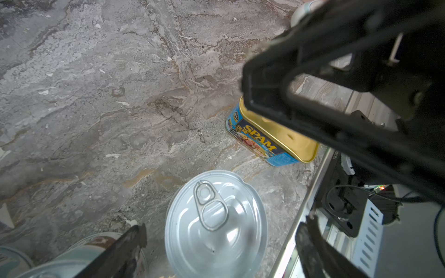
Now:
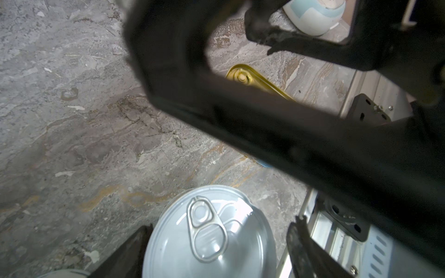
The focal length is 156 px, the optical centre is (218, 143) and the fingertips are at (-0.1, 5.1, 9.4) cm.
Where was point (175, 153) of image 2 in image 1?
[199, 147]
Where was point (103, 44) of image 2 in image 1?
[145, 53]
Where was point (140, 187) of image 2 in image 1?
[171, 172]
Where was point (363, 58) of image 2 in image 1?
[360, 83]
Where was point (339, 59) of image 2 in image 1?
[342, 81]
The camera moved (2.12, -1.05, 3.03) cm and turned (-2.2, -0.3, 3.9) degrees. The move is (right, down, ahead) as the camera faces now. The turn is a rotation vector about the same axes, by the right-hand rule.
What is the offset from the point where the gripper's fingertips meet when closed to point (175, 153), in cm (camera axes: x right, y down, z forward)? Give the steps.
Same point in image 1: (199, 147)
Lens distortion: small
Corrected for the turn = (199, 147) rotated by (2.2, 0.3, -3.9) degrees = (200, 142)
Disparity in x = 200 - 175 = 25 px
Pixels from centre = 200 - 218 = -18 px
Depth = (focal length × move right - pixels from centre × move ahead) / disparity = (156 × 2.12 - (-18) × 3.03) / 25 = (330.72 - (-54.54)) / 25 = 385.26 / 25 = 15.4 cm
Right of the camera = (x - centre x) × depth / focal length = (175 - 218) × 15.4 / 156 = -4.2 cm
Down from the camera = (y - centre y) × depth / focal length = (153 - 143) × 15.4 / 156 = 1.0 cm
Offset = (right, down, depth) - fingertips = (-4.2, 1.0, 15.4) - (-0.1, 5.1, 9.4) = (-4.1, -4.1, 6.0) cm
Would the fingertips close on that exact spot? no
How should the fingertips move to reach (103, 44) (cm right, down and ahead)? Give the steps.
Same point in image 1: (145, 53)
Lens distortion: small
Corrected for the turn = (145, 53) rotated by (2.2, 0.3, -3.9) degrees = (138, 50)
Disparity in x = 138 - 103 = 35 px
Pixels from centre = 138 - 218 = -80 px
Depth = (focal length × move right - pixels from centre × move ahead) / disparity = (156 × 2.12 - (-80) × 3.03) / 35 = (330.72 - (-242.4)) / 35 = 573.12 / 35 = 16.4 cm
Right of the camera ≈ -12.0 cm
Down from the camera ≈ -9.7 cm
Offset = (right, down, depth) - fingertips = (-12.0, -9.7, 16.4) - (-0.1, 5.1, 9.4) = (-11.9, -14.8, 7.0) cm
Would the fingertips close on that exact spot? no
